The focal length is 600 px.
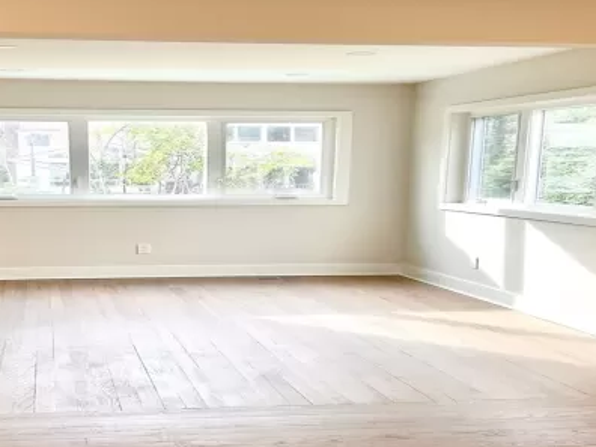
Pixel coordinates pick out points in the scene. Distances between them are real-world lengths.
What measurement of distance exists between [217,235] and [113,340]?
2524 mm

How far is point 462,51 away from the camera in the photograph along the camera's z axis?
4631 millimetres

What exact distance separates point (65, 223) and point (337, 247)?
295 centimetres

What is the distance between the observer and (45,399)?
2.96 metres

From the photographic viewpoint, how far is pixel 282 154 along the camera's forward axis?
6580 mm

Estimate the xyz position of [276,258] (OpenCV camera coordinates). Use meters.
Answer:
(-0.26, 0.38, 6.61)

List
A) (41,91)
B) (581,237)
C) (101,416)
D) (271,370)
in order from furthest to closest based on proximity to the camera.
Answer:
(41,91), (581,237), (271,370), (101,416)

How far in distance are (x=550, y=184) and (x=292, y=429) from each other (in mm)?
3394

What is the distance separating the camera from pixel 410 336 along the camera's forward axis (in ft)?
14.7

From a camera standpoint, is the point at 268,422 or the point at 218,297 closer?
the point at 268,422

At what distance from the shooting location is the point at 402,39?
2824 mm

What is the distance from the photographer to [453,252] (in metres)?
6.15

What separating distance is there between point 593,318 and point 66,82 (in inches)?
197

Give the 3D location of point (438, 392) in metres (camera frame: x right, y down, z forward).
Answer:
(0.75, 0.92, 3.42)

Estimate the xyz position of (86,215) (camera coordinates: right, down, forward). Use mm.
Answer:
(-2193, -79, 5973)

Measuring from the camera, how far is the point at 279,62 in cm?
482

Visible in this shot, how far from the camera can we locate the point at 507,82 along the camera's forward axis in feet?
17.6

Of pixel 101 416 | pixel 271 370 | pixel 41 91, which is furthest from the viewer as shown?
pixel 41 91

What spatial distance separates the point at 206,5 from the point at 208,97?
367cm

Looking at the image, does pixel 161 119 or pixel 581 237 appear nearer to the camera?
pixel 581 237

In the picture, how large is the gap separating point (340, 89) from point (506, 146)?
179 centimetres

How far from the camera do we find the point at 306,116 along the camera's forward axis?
6443 millimetres
